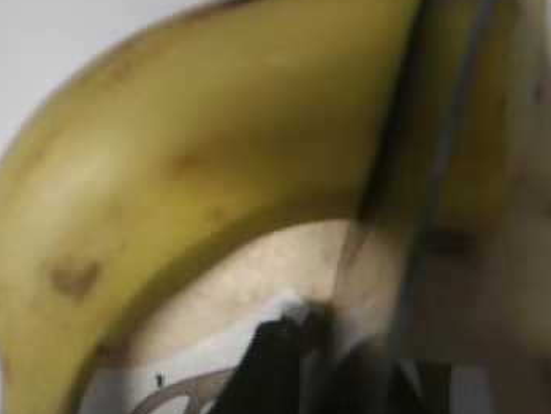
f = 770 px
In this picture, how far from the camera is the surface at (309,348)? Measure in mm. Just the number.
114
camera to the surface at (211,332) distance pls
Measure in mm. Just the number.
120
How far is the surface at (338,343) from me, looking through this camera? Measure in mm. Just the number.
109
